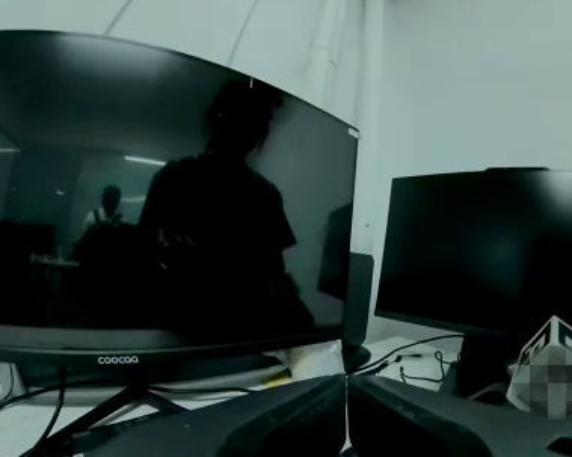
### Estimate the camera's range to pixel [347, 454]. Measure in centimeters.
Approximately 15.9 cm

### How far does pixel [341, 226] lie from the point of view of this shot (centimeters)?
Approximately 35.2 cm

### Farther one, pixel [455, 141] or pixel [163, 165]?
Pixel [455, 141]

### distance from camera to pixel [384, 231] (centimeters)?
Approximately 62.0 cm

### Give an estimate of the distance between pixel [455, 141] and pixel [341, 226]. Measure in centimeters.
Approximately 50.4 cm

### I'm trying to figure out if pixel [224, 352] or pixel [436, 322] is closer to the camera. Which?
Pixel [224, 352]

